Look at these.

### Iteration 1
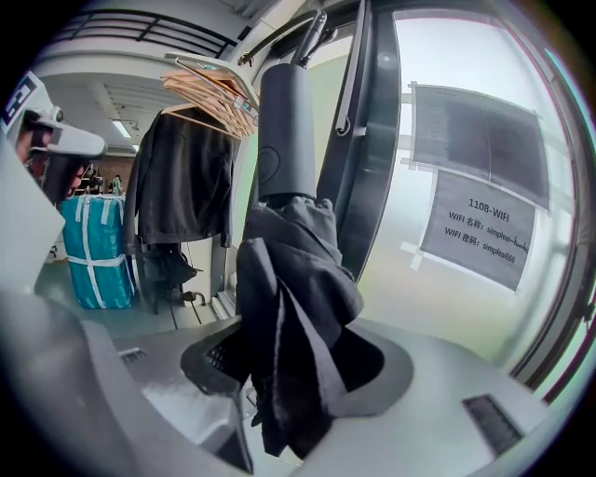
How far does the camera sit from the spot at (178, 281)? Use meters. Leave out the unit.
0.813
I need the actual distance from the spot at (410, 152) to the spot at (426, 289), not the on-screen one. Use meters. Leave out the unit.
0.351
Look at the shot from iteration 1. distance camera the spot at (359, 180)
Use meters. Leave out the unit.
0.359
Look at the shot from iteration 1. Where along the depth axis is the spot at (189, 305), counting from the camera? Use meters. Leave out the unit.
0.970

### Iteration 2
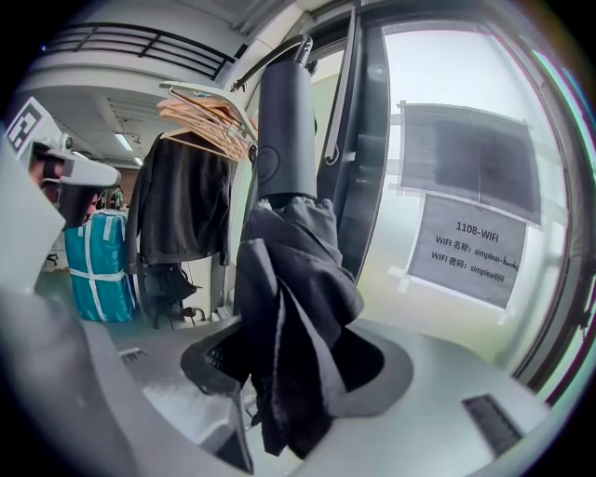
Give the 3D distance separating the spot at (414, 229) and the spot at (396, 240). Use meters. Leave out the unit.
0.053
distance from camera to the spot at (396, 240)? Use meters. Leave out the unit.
0.321
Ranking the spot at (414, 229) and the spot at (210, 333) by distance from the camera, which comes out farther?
spot at (414, 229)
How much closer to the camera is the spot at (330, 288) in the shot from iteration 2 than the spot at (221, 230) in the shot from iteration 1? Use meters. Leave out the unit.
0.712
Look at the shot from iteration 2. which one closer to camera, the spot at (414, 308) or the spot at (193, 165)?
spot at (414, 308)
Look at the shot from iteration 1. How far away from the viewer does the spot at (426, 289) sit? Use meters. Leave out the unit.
0.265
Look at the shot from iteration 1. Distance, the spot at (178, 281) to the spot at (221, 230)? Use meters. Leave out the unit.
0.537
